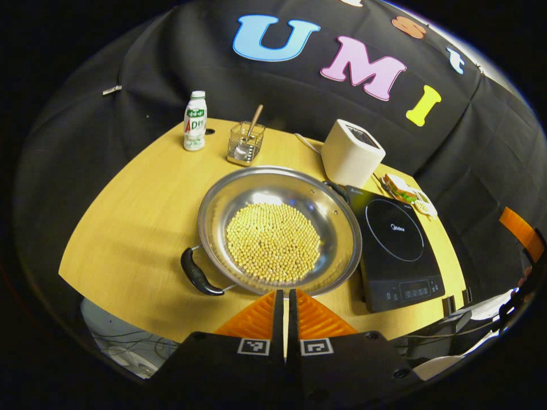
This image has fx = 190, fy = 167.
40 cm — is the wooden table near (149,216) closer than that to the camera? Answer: Yes
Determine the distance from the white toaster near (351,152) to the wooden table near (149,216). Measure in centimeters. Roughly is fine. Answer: 50
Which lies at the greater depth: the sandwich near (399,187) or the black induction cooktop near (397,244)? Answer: sandwich
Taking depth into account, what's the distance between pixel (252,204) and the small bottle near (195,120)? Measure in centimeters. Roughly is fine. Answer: 31
